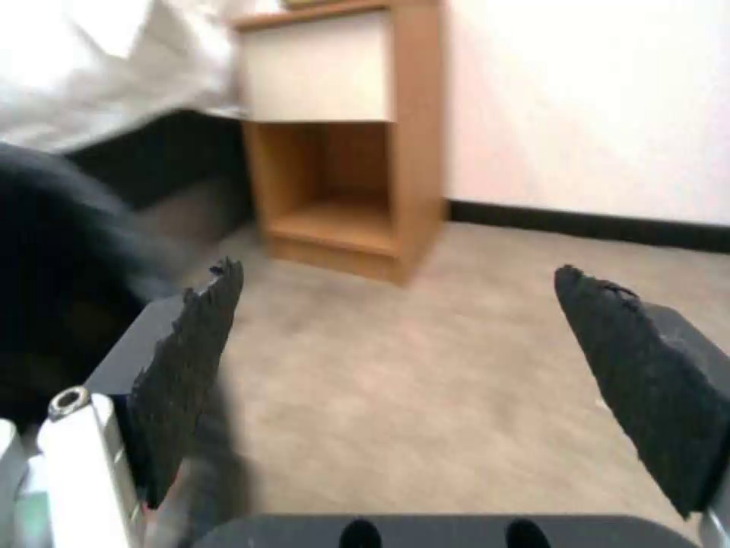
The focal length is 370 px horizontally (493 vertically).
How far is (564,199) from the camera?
92.5cm

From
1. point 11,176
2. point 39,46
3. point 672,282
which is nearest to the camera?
point 11,176

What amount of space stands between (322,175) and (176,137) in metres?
0.45

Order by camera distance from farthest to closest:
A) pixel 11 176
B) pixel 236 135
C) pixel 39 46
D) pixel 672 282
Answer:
pixel 236 135
pixel 672 282
pixel 39 46
pixel 11 176

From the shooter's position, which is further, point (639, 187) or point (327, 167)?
point (327, 167)

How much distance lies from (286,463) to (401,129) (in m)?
0.51

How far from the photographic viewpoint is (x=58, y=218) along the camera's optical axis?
0.19 m

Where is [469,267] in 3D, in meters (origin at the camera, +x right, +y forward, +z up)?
(0.243, 0.874, 0.015)

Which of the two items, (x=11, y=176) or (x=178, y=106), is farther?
(x=178, y=106)

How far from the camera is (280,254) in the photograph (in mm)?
1008

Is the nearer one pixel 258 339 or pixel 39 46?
pixel 39 46

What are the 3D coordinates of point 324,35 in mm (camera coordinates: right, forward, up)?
(-82, 726, 354)

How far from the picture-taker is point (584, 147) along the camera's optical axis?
86.8 cm

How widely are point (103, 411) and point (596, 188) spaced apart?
1.03 m

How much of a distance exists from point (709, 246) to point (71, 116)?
1.26 metres

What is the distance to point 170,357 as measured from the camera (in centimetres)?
7.9

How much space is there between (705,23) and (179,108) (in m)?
1.06

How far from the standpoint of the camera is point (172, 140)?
2.684 ft

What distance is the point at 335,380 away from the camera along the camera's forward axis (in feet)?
2.10

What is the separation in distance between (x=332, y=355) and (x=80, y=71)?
1.796 ft

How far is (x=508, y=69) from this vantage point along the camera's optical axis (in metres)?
0.89

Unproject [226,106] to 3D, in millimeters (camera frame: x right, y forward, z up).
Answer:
(-337, 897, 309)

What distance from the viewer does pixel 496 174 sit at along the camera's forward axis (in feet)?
3.22
